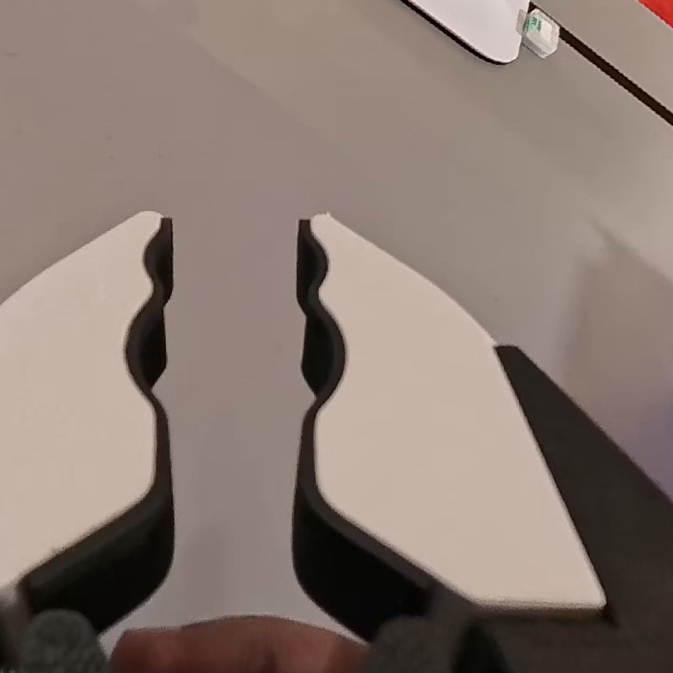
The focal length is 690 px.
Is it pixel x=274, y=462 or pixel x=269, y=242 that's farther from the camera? Pixel x=269, y=242.
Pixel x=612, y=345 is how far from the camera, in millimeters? 344 mm.
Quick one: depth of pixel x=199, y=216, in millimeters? 239 mm.
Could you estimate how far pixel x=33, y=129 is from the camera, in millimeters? 215 mm.
